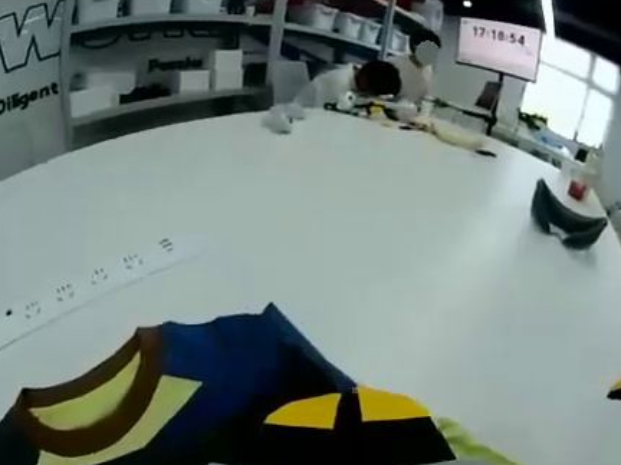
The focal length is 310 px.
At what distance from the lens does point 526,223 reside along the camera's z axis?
1.542 feet

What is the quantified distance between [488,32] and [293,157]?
1.778 meters

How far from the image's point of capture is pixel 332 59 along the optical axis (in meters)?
3.179

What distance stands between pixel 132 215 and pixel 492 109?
199.6cm

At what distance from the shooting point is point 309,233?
13.95 inches

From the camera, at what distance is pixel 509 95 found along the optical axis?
3865 mm

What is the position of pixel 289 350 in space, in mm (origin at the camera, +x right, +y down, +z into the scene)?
(-15, 81, 199)

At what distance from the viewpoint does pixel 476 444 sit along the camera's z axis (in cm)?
14.7

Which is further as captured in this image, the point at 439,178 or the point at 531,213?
the point at 439,178

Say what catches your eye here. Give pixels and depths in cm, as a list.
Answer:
- power strip (94, 287): 23.8 cm

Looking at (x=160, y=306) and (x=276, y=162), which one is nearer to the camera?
(x=160, y=306)

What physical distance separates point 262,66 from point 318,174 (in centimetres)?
239.9

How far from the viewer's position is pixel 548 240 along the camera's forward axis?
42.4cm

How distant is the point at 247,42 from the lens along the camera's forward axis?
94.10 inches

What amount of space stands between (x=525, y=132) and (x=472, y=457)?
3.294 m

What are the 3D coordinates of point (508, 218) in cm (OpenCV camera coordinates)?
(35.7, -3.1, 47.1)

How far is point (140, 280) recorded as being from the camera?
25.6 cm

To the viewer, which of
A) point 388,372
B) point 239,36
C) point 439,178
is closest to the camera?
point 388,372
